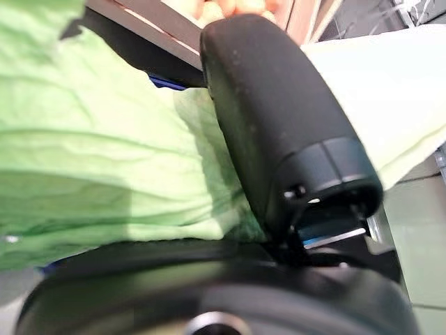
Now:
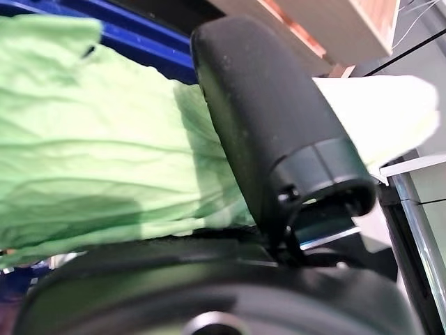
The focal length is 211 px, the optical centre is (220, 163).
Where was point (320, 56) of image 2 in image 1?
hidden
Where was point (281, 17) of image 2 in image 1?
hidden
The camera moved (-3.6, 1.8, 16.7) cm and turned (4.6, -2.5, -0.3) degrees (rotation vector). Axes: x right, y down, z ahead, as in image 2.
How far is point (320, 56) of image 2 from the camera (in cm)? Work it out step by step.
In image 1: hidden, so can't triangulate
Estimated depth ≈ 29.4 cm
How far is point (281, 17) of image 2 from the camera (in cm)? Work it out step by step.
In image 1: hidden, so can't triangulate
Estimated depth ≈ 25.0 cm
